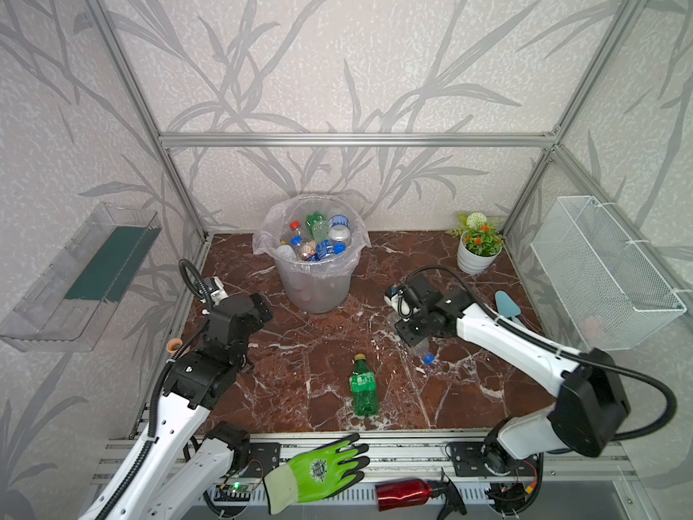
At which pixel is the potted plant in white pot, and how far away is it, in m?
(480, 243), 0.989 m
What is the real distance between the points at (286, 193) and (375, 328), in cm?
56.0
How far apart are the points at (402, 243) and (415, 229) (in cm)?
10.0
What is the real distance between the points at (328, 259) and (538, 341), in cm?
46.2
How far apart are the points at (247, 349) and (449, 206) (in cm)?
92.1
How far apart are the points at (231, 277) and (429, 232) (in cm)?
75.8
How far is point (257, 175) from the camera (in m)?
1.076
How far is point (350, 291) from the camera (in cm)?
105.4
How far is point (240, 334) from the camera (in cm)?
53.4
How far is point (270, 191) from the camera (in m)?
1.132
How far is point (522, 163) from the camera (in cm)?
105.0
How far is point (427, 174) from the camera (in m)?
1.087
